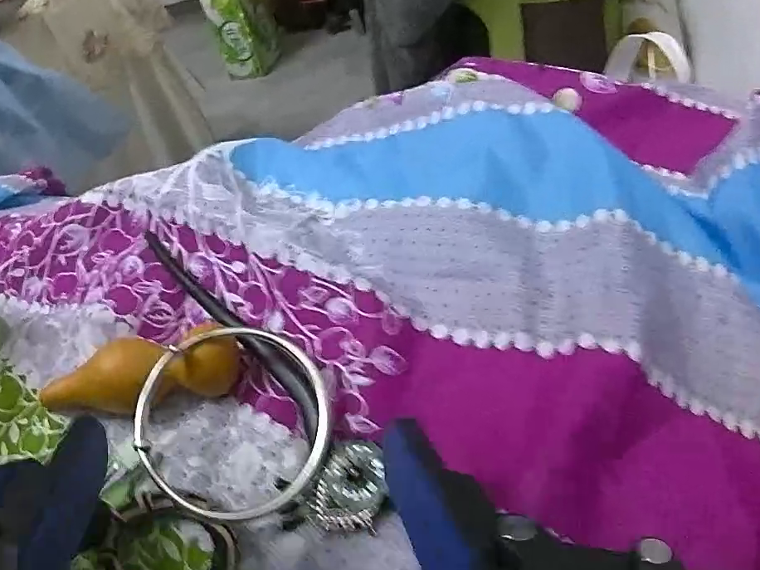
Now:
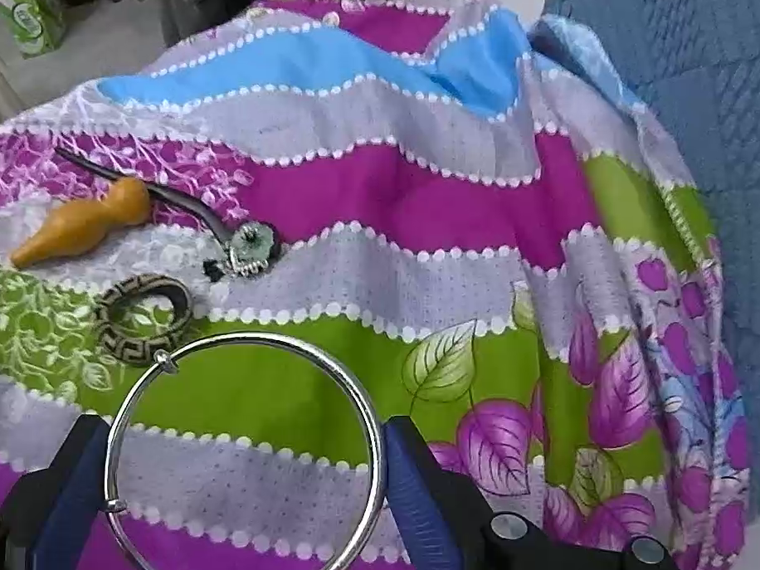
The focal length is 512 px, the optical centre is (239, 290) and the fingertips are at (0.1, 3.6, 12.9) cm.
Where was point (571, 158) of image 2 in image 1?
out of view
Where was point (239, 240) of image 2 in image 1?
[335, 472]
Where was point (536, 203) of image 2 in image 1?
out of view
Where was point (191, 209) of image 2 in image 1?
[297, 392]
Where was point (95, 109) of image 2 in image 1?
[206, 193]
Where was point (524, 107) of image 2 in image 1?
out of view
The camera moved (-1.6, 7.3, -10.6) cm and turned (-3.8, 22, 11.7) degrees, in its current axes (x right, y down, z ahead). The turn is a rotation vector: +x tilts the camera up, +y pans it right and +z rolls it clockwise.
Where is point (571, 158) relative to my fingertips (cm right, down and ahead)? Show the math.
Match in image 1: out of view, so can't triangulate
Depth by eye ≈ 21.4 cm
Right of the camera ≈ 16.9 cm
Down from the camera ≈ -6.8 cm
From the fingertips = (right, down, depth) - fingertips = (16.9, -6.8, 21.4) - (0.1, 3.6, 12.9) = (16.8, -10.4, 8.5) cm
Would closing now pinch that exact spot? no
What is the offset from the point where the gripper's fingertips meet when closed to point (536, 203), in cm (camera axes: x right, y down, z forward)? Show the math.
Match in image 1: out of view, so can't triangulate
Depth by eye ≈ 24.5 cm
Right of the camera ≈ 16.4 cm
Down from the camera ≈ -4.8 cm
From the fingertips = (right, down, depth) - fingertips = (16.4, -4.8, 24.5) - (0.1, 3.6, 12.9) = (16.3, -8.4, 11.6) cm
Would closing now pinch that exact spot? no
